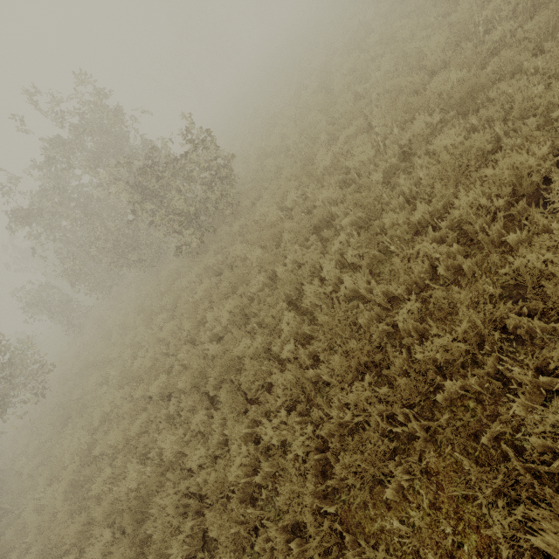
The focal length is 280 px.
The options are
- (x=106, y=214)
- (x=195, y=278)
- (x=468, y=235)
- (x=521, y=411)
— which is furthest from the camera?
(x=106, y=214)

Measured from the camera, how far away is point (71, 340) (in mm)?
19172

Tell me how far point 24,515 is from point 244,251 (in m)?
10.3

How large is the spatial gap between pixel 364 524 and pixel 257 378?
2.46 meters

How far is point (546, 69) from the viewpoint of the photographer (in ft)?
14.1

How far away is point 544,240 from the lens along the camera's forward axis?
3.11 metres

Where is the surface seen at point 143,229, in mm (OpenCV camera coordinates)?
(-6765, -2502, 13922)

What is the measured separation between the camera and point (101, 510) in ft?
18.8

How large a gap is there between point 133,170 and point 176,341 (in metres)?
7.77

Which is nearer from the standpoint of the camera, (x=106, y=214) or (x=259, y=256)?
(x=259, y=256)

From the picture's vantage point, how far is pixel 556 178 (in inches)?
129

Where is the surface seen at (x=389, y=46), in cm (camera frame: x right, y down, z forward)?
(355, -753, 905)

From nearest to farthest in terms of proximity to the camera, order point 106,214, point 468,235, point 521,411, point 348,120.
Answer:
point 521,411 < point 468,235 < point 348,120 < point 106,214

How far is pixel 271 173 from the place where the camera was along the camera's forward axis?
32.5 feet

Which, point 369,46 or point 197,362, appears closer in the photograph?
point 197,362

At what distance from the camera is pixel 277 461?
3.98 meters

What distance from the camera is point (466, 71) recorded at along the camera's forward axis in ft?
19.3

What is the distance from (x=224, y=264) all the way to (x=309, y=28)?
20582 millimetres

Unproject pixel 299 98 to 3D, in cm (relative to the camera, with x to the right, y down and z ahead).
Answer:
(90, -832, 1283)

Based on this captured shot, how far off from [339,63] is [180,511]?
1478 cm

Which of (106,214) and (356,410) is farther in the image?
(106,214)

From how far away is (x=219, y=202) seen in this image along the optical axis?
32.9 ft
